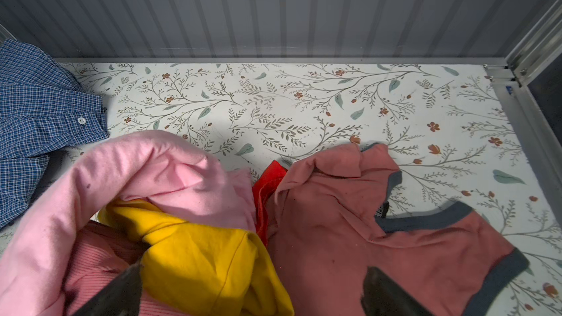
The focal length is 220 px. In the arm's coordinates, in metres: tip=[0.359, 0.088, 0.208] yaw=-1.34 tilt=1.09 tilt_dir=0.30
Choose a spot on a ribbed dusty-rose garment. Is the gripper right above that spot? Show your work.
Ribbed dusty-rose garment: pixel (442, 253)
Going straight down, the gripper lands at: (269, 299)
Gap right in the image ~ 0.189 m
Gap up in the image ~ 0.041 m
Image right, in the arm's axes = (cos(yaw), sin(yaw)) = (cos(-1.34), sin(-1.34)) = (0.229, -0.973)
Image up, in the arm's axes = (-sin(yaw), cos(yaw)) = (0.973, 0.229)
Move = gap right * image right + gap up * image up = 0.189 * (0.229, -0.973) + 0.041 * (0.973, 0.229) = (0.083, -0.175) m
Goal = tip + move = (0.359, 0.088) + (0.083, -0.175) = (0.442, -0.087) m
Distance to move = sqrt(0.083**2 + (-0.175)**2) = 0.194 m
Lined up (within 0.02 m)? 0.194 >= 0.02, so no
